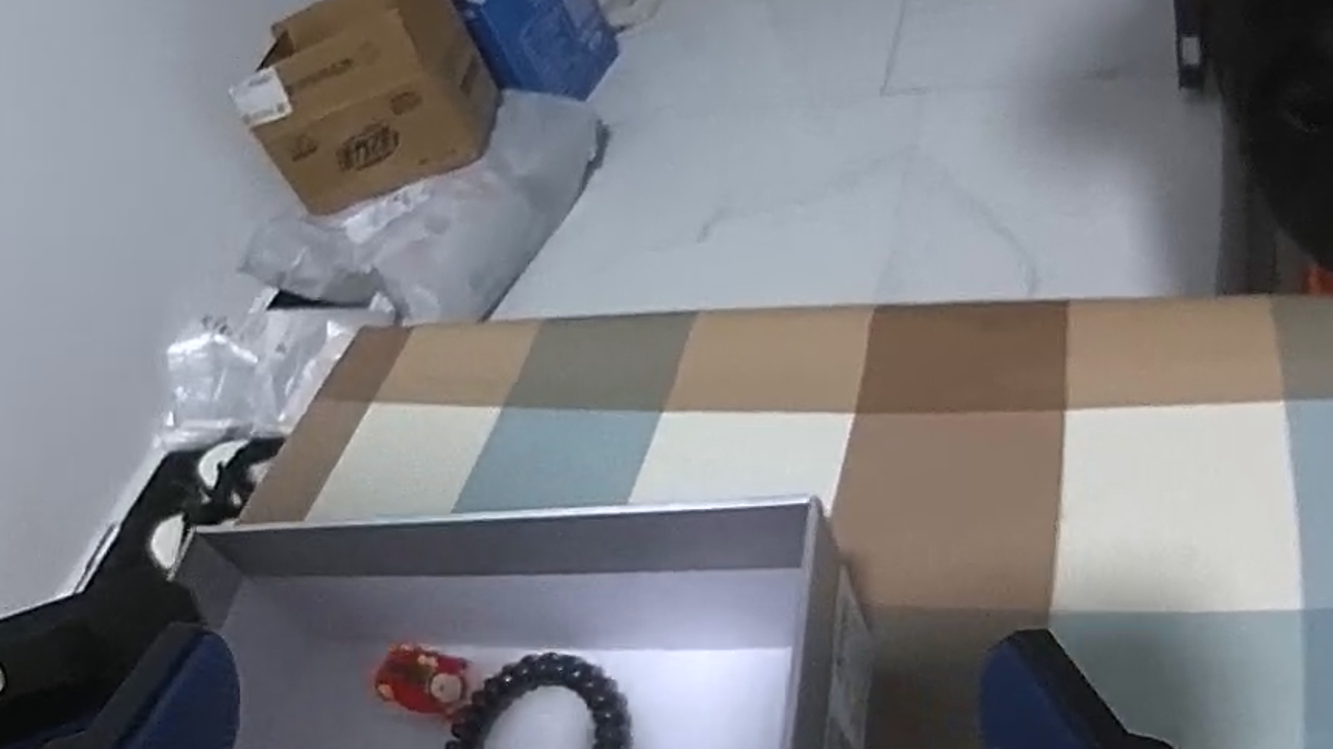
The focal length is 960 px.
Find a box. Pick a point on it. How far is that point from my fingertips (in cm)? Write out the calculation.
Where the fingertips would meet: at (619, 631), depth ≈ 12.9 cm
Box: at (367, 92), depth ≈ 106.3 cm
Forward = object depth − fingertip depth = 106.3 − 12.9 = 93.4 cm
Right of the fingertips ≈ -28.7 cm
Down from the fingertips ≈ -36.0 cm
Total distance = √(forward² + right² + down²) = √(93.4² + (-28.7)² + (-36.0)²) = 104.1 cm
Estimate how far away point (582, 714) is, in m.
0.237
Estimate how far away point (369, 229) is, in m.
1.121
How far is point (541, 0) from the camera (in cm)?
127.7
